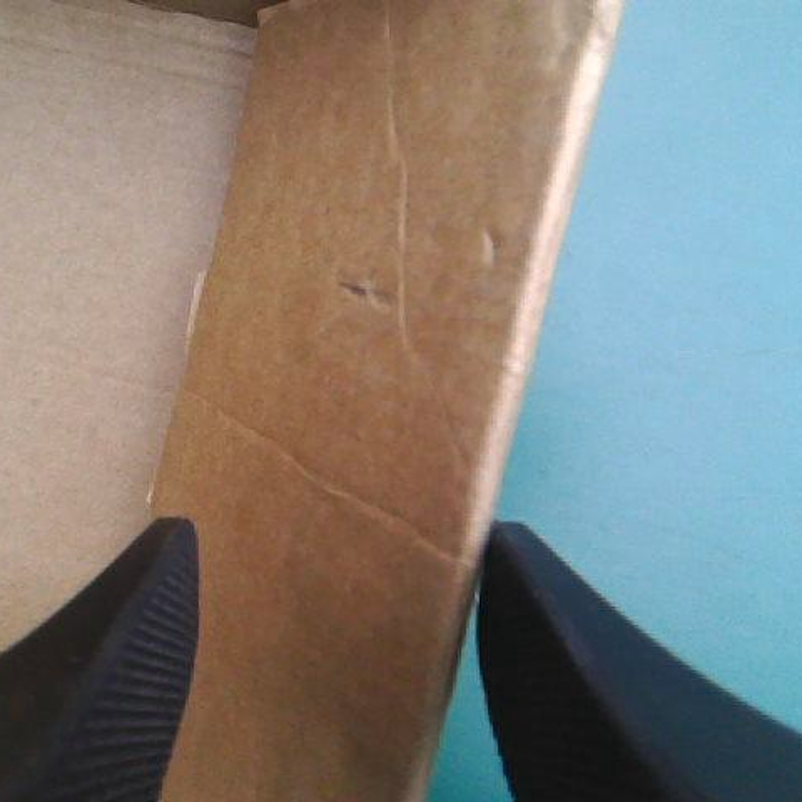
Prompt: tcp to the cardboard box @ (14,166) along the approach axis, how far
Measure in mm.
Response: Roughly 121 mm

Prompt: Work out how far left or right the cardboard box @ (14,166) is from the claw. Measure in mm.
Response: Left: 85 mm

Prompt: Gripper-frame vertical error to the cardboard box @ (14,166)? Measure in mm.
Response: Up: 44 mm

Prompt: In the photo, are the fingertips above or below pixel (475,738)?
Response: Above

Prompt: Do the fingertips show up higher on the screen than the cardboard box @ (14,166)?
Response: No

